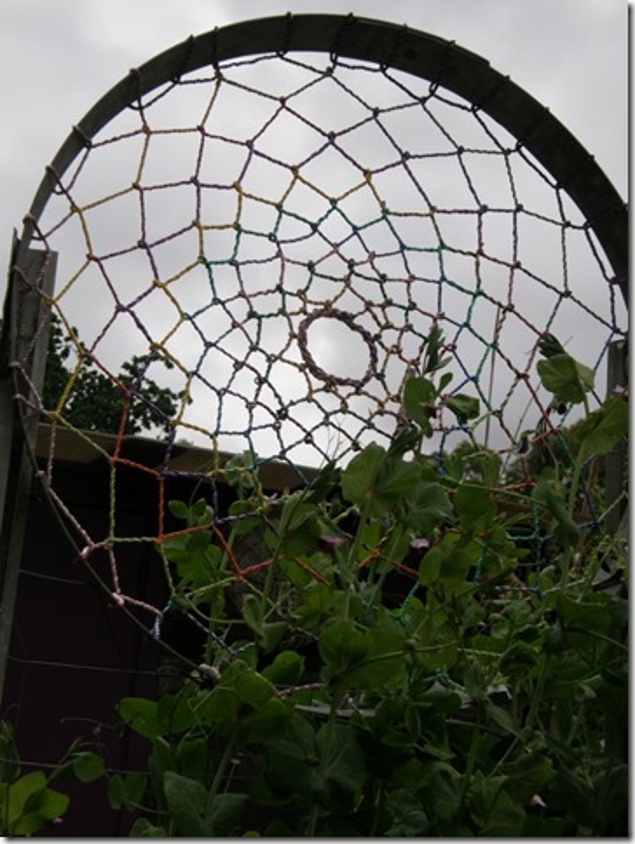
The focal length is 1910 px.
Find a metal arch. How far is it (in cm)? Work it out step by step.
Location: (395, 56)
Edge pixels: (133, 72), (609, 182)
Span in the image = √((609 − 133)² + (182 − 72)²) = 489 px
Physical span ≈ 75.0 cm
Distance from the camera = focal length × physical span / span in the image = 1910 × 75.0 / 489 = 292.9 cm
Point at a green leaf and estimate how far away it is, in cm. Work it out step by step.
Location: (341, 764)
Edge pixels: (337, 724), (344, 804)
Span in the image = √((344 − 337)² + (804 − 724)²) = 80 px
Physical span ≈ 9.1 cm
Distance from the camera = focal length × physical span / span in the image = 1910 × 9.1 / 80 = 217.3 cm
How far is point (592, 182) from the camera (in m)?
3.007
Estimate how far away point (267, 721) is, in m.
2.148
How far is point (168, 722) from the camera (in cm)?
231.1
